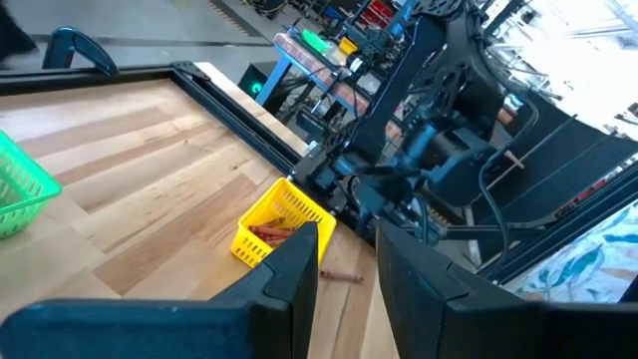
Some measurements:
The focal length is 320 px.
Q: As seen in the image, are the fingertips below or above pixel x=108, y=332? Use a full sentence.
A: The fingertips appear above pixel x=108, y=332 in the image.
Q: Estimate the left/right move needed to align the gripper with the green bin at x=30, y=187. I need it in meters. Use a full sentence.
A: The sideways correction needed to align the end effector with the green bin at x=30, y=187 is 0.266m to the left.
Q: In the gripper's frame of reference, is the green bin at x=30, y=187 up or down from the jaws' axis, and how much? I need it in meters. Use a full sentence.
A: The up/down offset of the green bin at x=30, y=187 from the tool axis, in the gripper frame, is 0.045m down.
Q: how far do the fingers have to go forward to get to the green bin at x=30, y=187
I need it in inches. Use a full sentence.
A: The green bin at x=30, y=187 lies ahead of the gripper tips, along the gripper axis, by 6.5in.
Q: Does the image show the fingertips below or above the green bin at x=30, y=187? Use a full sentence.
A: In the image, the fingertips are below the green bin at x=30, y=187.
